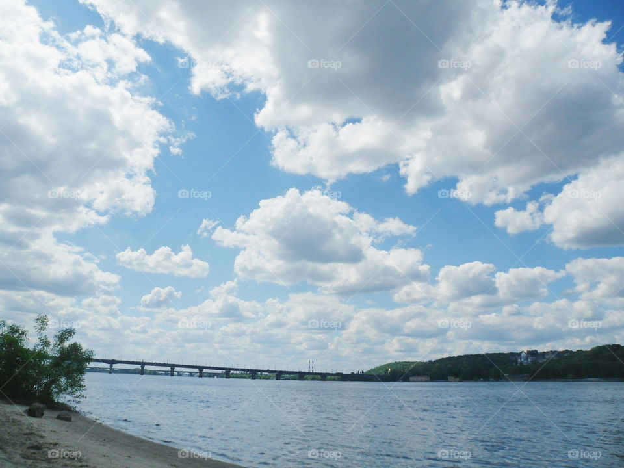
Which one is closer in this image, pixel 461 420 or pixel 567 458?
pixel 567 458

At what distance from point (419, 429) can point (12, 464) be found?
44186 millimetres

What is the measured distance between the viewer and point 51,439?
25.0m

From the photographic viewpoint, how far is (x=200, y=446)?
36.0 m

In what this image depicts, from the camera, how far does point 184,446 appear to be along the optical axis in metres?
35.7

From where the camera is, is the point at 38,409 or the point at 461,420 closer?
the point at 38,409

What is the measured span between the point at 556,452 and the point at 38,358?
162 feet

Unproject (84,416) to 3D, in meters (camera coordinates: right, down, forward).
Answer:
(-24.71, 19.90, 45.59)

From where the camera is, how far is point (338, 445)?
126 feet

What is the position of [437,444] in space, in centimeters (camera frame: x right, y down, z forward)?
(1232, 2060, 4106)

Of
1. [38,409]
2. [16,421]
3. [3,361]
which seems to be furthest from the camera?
[3,361]

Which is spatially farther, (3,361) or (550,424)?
(550,424)

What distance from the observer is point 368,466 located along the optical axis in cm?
3080

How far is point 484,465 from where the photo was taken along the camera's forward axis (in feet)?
105

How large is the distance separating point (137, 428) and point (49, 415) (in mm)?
10193

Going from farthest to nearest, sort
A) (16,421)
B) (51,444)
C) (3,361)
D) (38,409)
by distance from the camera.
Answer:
(3,361)
(38,409)
(16,421)
(51,444)

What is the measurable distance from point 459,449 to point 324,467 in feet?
51.8

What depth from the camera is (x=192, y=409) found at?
239ft

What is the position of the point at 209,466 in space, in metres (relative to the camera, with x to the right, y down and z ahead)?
(-6.65, 15.09, 27.22)

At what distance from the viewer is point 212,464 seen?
28.0 metres

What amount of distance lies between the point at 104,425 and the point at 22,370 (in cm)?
976

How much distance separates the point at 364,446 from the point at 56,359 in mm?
31720

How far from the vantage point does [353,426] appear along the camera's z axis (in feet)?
175
